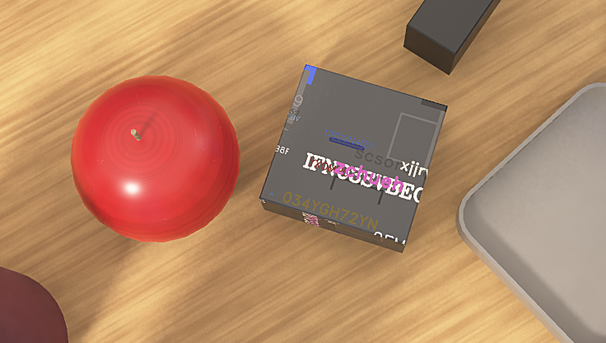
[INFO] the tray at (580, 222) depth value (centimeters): 45.9
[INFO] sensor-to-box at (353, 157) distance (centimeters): 44.5
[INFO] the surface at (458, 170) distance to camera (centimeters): 47.3
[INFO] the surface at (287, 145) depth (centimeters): 44.8
